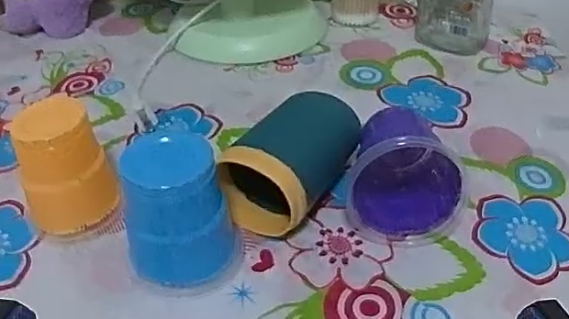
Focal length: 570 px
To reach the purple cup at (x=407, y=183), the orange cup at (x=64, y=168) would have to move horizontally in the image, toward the right.
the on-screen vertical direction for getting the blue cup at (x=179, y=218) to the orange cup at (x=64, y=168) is up
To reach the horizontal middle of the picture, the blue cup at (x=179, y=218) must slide right.
